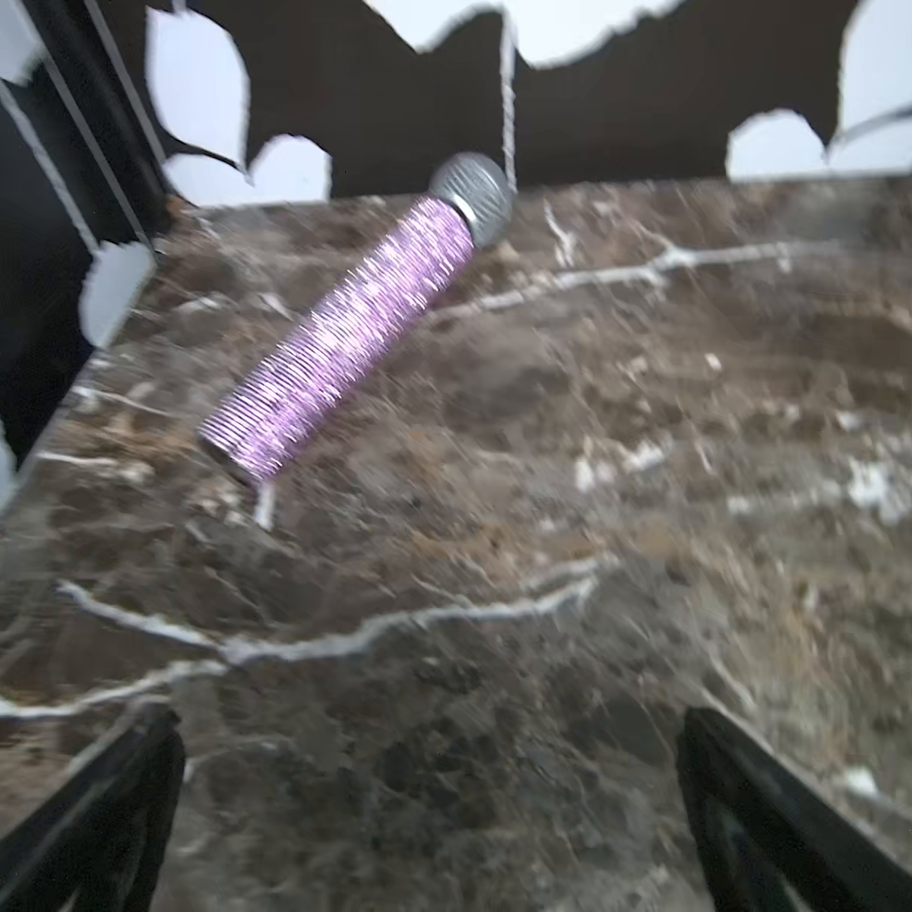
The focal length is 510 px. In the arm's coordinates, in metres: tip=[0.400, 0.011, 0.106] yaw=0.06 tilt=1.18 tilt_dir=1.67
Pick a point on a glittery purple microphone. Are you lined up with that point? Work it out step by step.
Glittery purple microphone: pixel (343, 348)
Where the gripper would land if lowered vertically: (446, 807)
Error right in the image ≈ -0.042 m
Error up in the image ≈ 0.171 m
Image right, in the arm's axes = (cos(yaw), sin(yaw)) = (cos(0.06), sin(0.06)) = (0.998, 0.060)
Image up, in the arm's axes = (-sin(yaw), cos(yaw)) = (-0.060, 0.998)
Move = error right × image right + error up × image up = -0.042 × (0.998, 0.060) + 0.171 × (-0.060, 0.998) = (-0.052, 0.168) m
New position = tip + move = (0.400, 0.011) + (-0.052, 0.168) = (0.348, 0.179) m
Distance to move = √((-0.052)² + 0.168²) = 0.176 m
Lined up (within 0.02 m)? 0.176 ≥ 0.02, so no
